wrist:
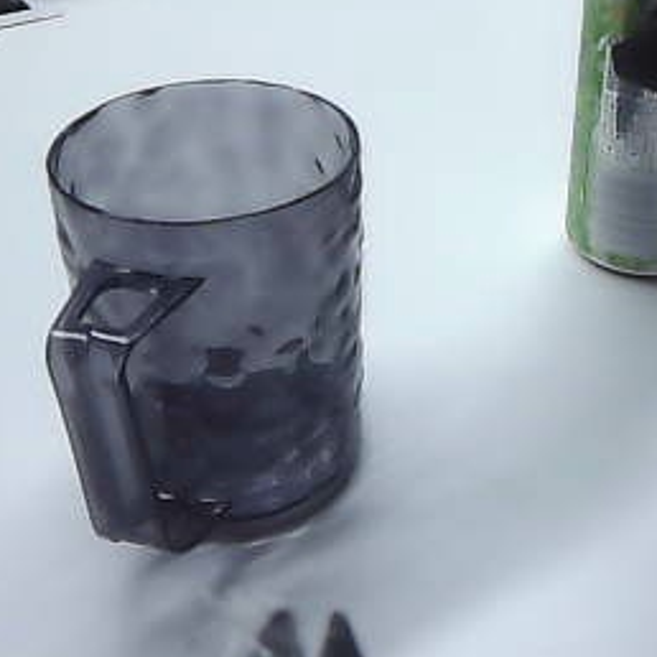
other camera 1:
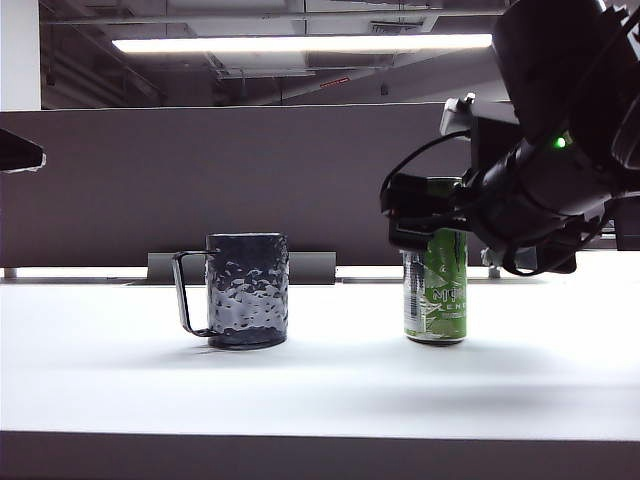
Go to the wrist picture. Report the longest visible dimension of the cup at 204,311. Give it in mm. approximately 118 millimetres
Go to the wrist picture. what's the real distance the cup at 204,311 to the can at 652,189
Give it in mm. approximately 179 millimetres
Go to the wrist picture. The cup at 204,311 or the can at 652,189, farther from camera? the can
